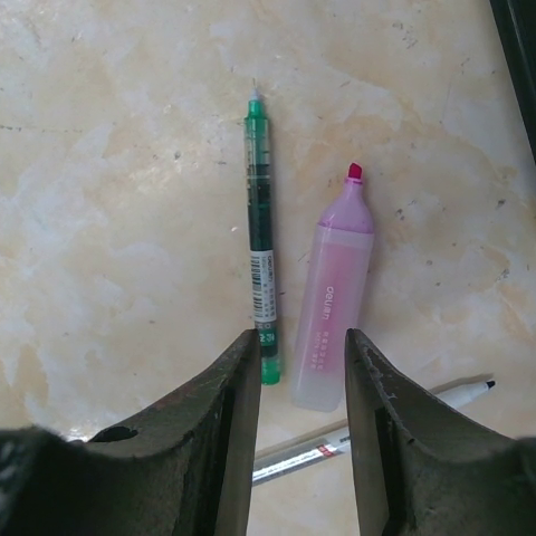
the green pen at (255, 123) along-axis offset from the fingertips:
3.2 in.
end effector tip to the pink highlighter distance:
2.0 in.
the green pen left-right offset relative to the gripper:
Left by 0.8 in.
